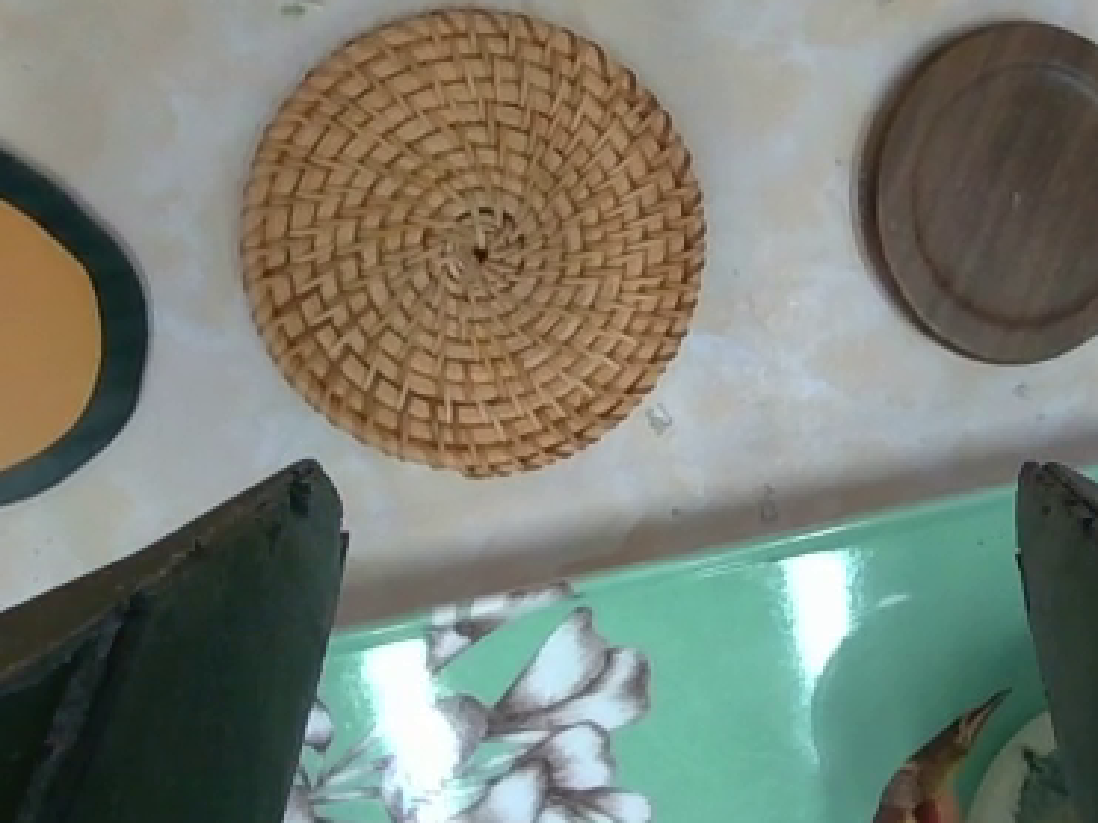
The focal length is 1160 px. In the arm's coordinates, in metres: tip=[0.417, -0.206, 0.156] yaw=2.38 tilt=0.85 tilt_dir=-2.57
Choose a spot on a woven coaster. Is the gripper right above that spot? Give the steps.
Woven coaster: at (475, 241)
Where the gripper would land: (544, 401)
Error right in the image ≈ -0.016 m
Error up in the image ≈ 0.039 m
Image right, in the arm's axes = (cos(yaw), sin(yaw)) = (cos(2.38), sin(2.38)) = (-0.724, 0.690)
Image up, in the arm's axes = (-sin(yaw), cos(yaw)) = (-0.690, -0.724)
Move = error right × image right + error up × image up = -0.016 × (-0.724, 0.690) + 0.039 × (-0.690, -0.724) = (-0.015, -0.039) m
Target = tip + move = (0.417, -0.206) + (-0.015, -0.039) = (0.402, -0.245) m
Distance to move = √((-0.015)² + (-0.039)²) = 0.042 m
Lined up (within 0.02 m)? 0.042 ≥ 0.02, so no
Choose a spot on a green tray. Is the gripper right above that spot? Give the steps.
Green tray: at (688, 703)
Where the gripper would land: (544, 401)
Error right in the image ≈ 0.038 m
Error up in the image ≈ -0.079 m
Image right, in the arm's axes = (cos(yaw), sin(yaw)) = (cos(2.38), sin(2.38)) = (-0.724, 0.690)
Image up, in the arm's axes = (-sin(yaw), cos(yaw)) = (-0.690, -0.724)
Move = error right × image right + error up × image up = 0.038 × (-0.724, 0.690) + (-0.079) × (-0.690, -0.724) = (0.027, 0.083) m
Target = tip + move = (0.417, -0.206) + (0.027, 0.083) = (0.444, -0.123) m
Distance to move = √(0.027² + 0.083²) = 0.087 m
Lined up (within 0.02 m)? 0.087 ≥ 0.02, so no
